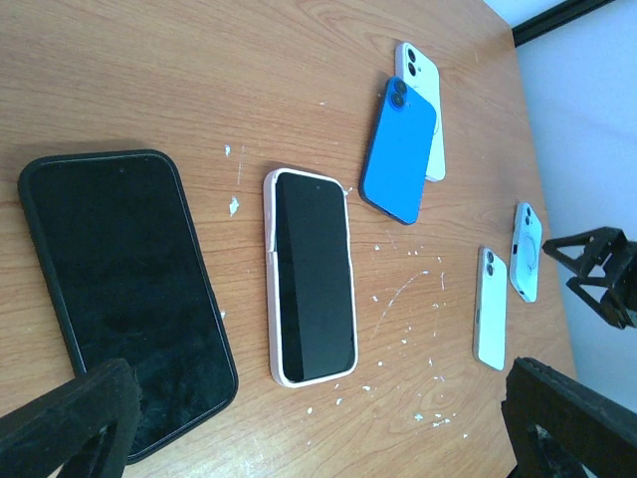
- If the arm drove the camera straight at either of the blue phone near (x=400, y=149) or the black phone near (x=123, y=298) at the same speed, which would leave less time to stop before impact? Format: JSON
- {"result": "the black phone"}
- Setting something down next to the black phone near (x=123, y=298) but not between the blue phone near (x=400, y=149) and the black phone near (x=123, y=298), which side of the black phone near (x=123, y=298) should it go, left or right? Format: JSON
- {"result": "left"}
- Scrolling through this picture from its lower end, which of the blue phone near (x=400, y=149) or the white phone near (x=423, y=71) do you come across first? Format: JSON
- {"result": "the blue phone"}
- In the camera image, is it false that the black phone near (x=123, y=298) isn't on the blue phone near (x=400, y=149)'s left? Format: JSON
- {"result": "yes"}
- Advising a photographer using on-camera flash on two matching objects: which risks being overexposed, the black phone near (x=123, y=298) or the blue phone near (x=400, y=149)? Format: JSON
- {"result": "the black phone"}
